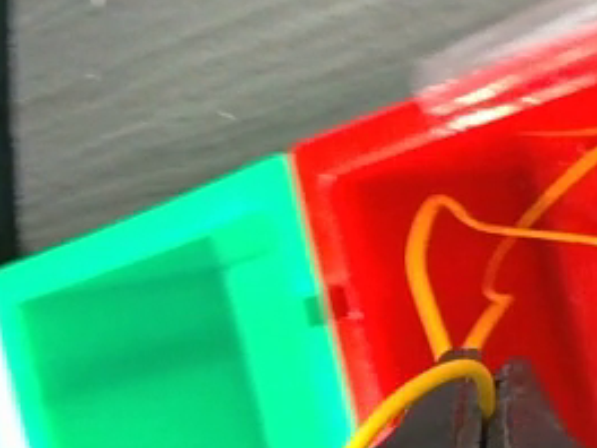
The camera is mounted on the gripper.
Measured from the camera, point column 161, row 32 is 35.6 cm away.
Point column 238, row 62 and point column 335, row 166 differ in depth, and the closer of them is point column 335, row 166.
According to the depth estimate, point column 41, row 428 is 28.5 cm from the camera.
